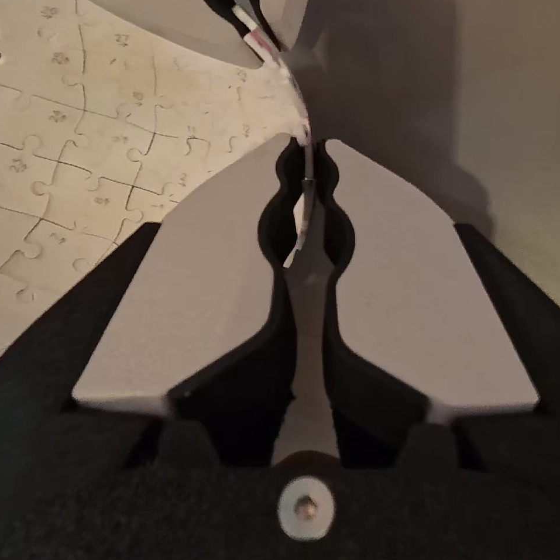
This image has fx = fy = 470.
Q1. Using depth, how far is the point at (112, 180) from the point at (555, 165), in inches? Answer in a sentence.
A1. Measured point to point, the point at (112, 180) and the point at (555, 165) are 6.5 inches apart.

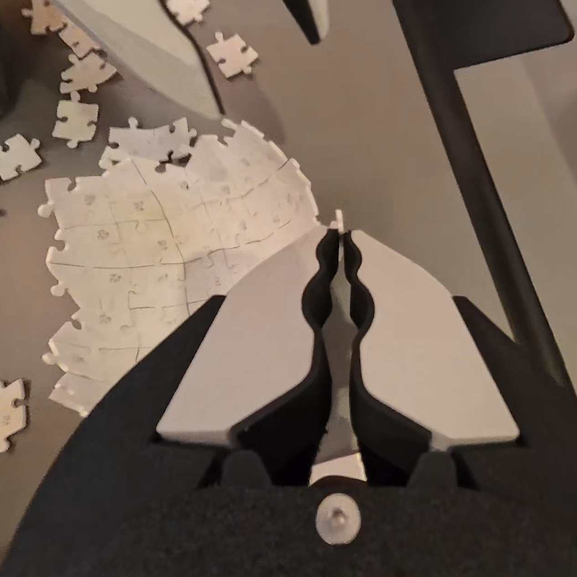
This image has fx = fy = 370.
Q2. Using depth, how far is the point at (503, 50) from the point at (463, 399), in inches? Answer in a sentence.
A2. Measured point to point, the point at (503, 50) and the point at (463, 399) are 11.0 inches apart.

